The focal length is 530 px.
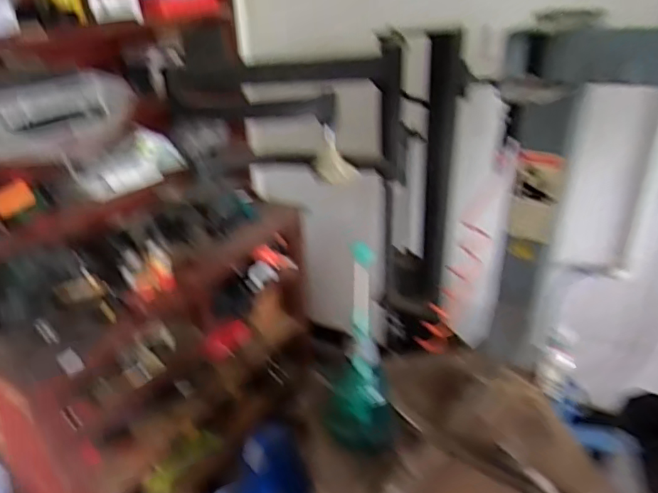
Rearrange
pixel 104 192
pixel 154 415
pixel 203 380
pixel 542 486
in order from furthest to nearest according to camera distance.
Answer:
pixel 203 380 → pixel 154 415 → pixel 104 192 → pixel 542 486

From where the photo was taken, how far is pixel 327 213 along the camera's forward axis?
175.5 centimetres

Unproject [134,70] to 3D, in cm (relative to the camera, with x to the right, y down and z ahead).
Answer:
(-57.4, -51.8, 156.4)

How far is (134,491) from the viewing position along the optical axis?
4.896 ft

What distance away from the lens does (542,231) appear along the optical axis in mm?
1286

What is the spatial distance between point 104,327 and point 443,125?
38.95 inches

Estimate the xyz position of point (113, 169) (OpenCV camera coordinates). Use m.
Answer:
(-0.581, -0.206, 1.416)

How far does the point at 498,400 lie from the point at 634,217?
895mm

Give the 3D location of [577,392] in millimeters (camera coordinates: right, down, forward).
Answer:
(761, 449, 1646)

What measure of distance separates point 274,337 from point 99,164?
0.836 metres

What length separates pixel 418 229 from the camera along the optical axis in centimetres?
154.1

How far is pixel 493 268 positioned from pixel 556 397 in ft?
1.242

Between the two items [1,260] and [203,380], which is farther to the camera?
[203,380]

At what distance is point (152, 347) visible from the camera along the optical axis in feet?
4.538

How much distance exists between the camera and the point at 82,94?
1.183 metres

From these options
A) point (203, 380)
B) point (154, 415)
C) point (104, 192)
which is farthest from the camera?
point (203, 380)

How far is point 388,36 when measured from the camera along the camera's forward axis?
1275mm

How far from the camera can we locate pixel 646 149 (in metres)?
1.604

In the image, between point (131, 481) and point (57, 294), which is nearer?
point (57, 294)

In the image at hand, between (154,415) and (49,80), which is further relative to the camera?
(154,415)

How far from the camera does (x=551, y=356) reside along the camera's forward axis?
1.396 m

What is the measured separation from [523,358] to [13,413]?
125.5 cm

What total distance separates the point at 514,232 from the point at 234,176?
0.929 m
